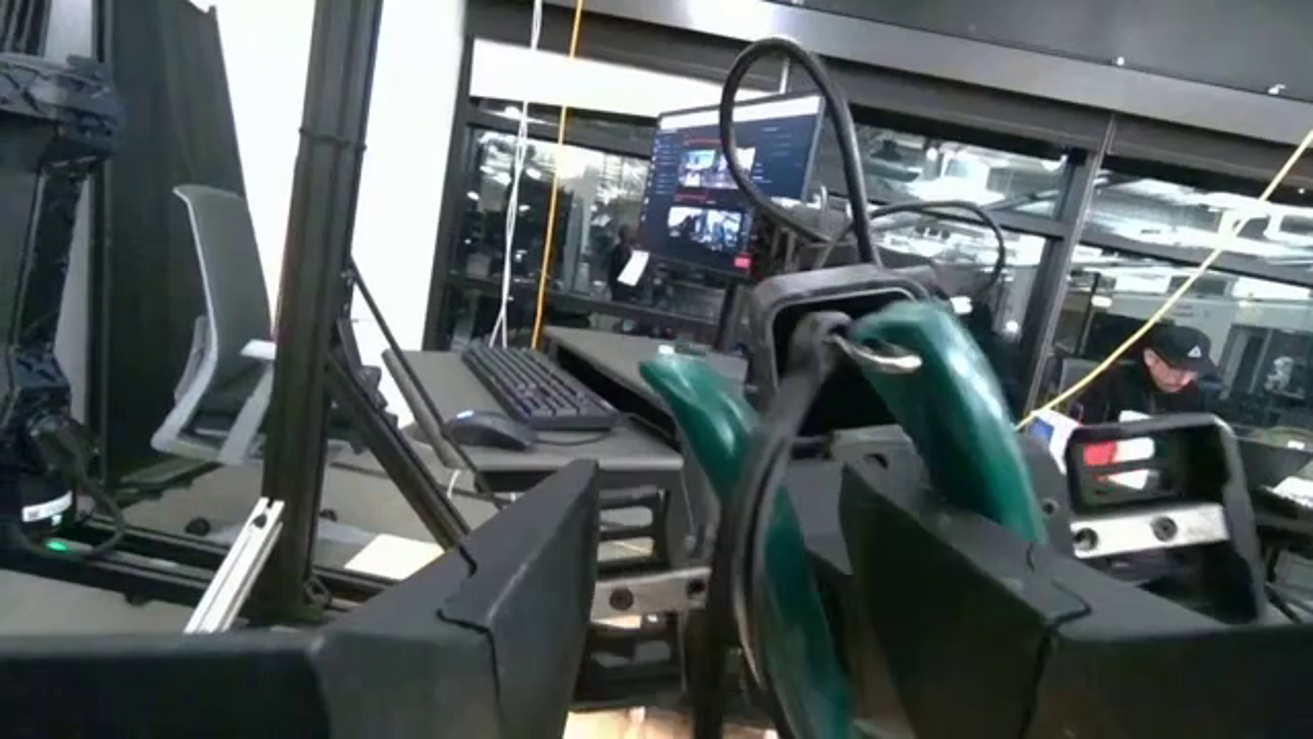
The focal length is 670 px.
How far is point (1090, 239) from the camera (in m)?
3.405
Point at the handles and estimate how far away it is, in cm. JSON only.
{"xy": [965, 413], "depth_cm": 9.0}
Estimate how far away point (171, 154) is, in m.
2.251
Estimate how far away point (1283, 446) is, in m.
2.430
